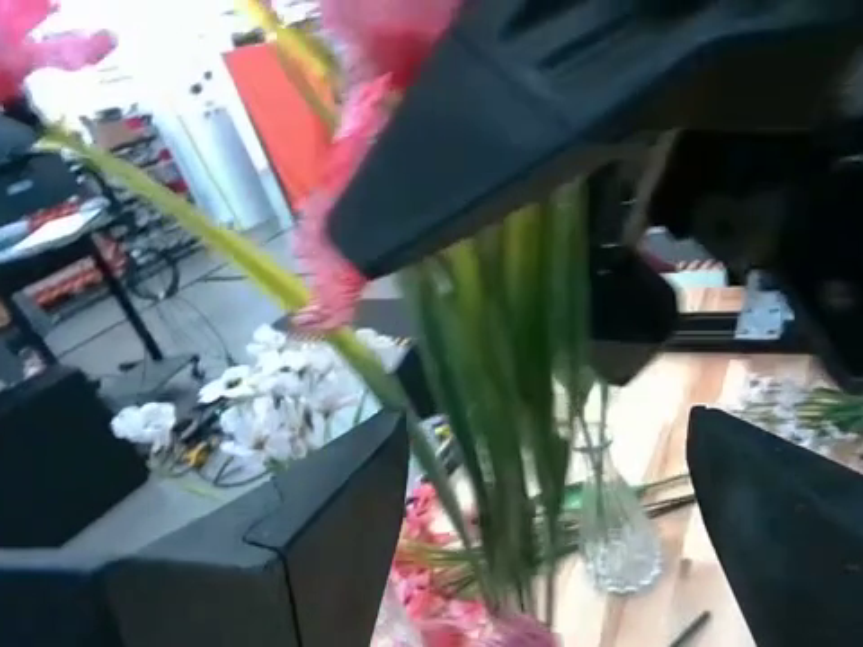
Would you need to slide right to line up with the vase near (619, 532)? Yep.
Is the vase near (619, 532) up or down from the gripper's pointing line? down
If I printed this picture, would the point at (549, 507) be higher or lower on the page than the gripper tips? Lower.
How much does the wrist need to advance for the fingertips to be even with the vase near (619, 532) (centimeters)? 29.3
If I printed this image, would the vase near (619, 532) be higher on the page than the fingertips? Nope.
